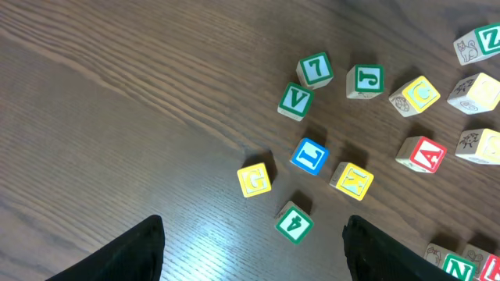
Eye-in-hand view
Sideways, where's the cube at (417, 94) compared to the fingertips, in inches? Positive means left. -6.8
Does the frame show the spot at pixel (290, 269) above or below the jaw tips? below
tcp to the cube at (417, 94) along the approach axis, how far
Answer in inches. 7.3
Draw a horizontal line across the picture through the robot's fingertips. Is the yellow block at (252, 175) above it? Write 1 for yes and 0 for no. 1
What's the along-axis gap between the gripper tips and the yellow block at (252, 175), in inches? 6.1
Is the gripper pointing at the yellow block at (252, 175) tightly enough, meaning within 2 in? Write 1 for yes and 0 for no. 0
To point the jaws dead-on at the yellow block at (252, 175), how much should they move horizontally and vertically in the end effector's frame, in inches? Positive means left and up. -0.1, -3.1
